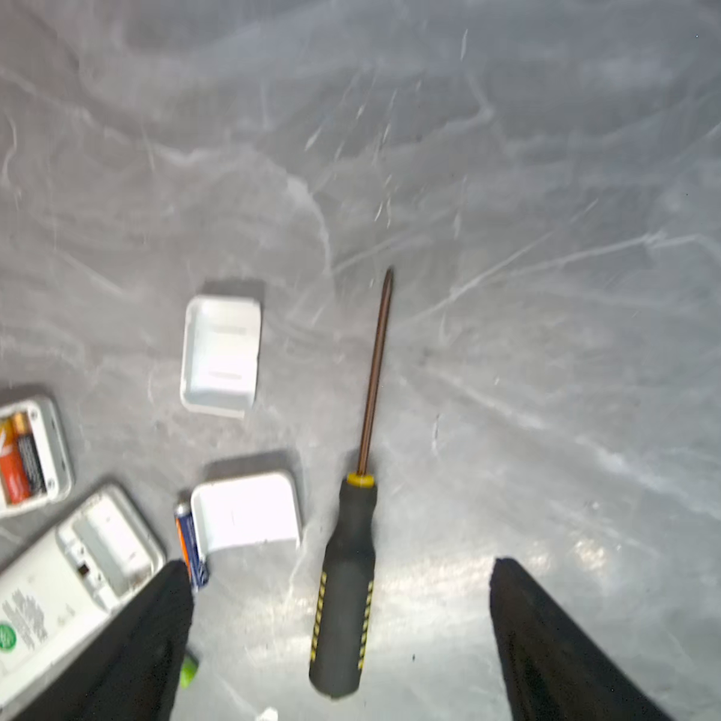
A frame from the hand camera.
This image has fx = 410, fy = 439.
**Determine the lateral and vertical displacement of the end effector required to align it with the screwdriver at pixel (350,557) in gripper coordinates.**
Go 0.007 meters to the right and 0.077 meters down.

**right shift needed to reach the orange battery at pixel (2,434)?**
no

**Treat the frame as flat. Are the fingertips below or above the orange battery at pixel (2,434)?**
The fingertips appear below the orange battery at pixel (2,434) in the frame.

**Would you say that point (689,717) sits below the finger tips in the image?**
Yes.

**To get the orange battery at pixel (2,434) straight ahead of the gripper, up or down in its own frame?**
Move the gripper down.

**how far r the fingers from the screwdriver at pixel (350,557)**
The screwdriver at pixel (350,557) is 0.101 meters away.

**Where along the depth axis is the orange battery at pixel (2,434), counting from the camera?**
Roughly 0.222 meters.

